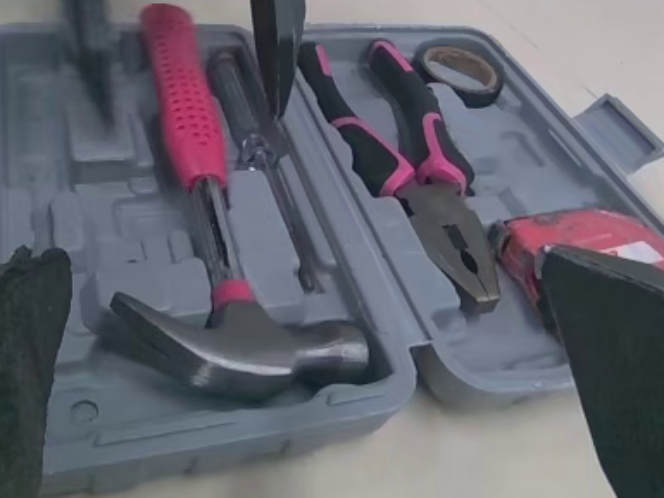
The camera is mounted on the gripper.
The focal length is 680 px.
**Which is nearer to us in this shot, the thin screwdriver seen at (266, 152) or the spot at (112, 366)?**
The spot at (112, 366) is closest.

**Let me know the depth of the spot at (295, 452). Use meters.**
I'd say 0.189 meters.

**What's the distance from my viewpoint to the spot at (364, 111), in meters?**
Its depth is about 0.294 meters.

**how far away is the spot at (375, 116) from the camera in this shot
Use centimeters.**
About 29.1 centimeters.

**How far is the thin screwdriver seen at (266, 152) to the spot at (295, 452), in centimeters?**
~11.7 centimeters

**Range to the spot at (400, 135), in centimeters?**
28.2 centimeters from the camera.

